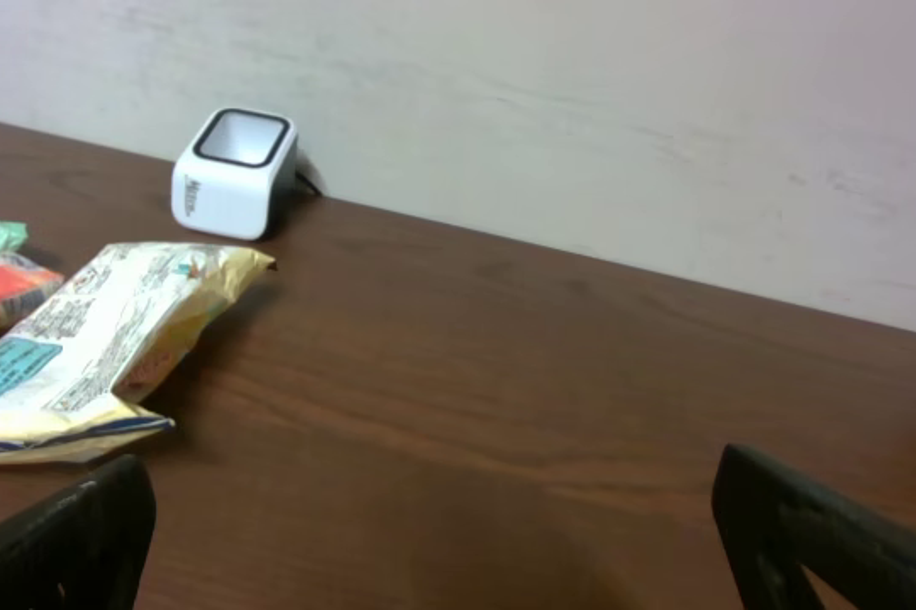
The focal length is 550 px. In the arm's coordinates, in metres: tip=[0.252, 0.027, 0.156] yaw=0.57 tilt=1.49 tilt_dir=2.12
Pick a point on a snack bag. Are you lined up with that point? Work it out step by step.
Snack bag: pixel (34, 405)
Spot straight below the gripper: below the image
Gap right in the image ≈ -0.160 m
Gap up in the image ≈ 0.125 m
Image right, in the arm's axes = (cos(yaw), sin(yaw)) = (cos(0.57), sin(0.57)) = (0.842, 0.540)
Image up, in the arm's axes = (-sin(yaw), cos(yaw)) = (-0.540, 0.842)
Move = gap right * image right + gap up * image up = -0.160 * (0.842, 0.540) + 0.125 * (-0.540, 0.842) = (-0.202, 0.019) m
New position = tip + move = (0.252, 0.027) + (-0.202, 0.019) = (0.050, 0.046) m
Length of the move = sqrt((-0.202)^2 + 0.019^2) = 0.203 m
Lined up (within 0.02 m)? 0.203 >= 0.02, so no
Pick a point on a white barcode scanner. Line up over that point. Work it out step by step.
White barcode scanner: pixel (234, 170)
Spot straight below the gripper: below the image
Gap right in the image ≈ -0.157 m
Gap up in the image ≈ 0.413 m
Image right, in the arm's axes = (cos(yaw), sin(yaw)) = (cos(0.57), sin(0.57)) = (0.842, 0.540)
Image up, in the arm's axes = (-sin(yaw), cos(yaw)) = (-0.540, 0.842)
Move = gap right * image right + gap up * image up = -0.157 * (0.842, 0.540) + 0.413 * (-0.540, 0.842) = (-0.355, 0.263) m
New position = tip + move = (0.252, 0.027) + (-0.355, 0.263) = (-0.103, 0.290) m
Length of the move = sqrt((-0.355)^2 + 0.263^2) = 0.442 m
Lined up before moving (within 0.02 m)? 0.442 >= 0.02, so no
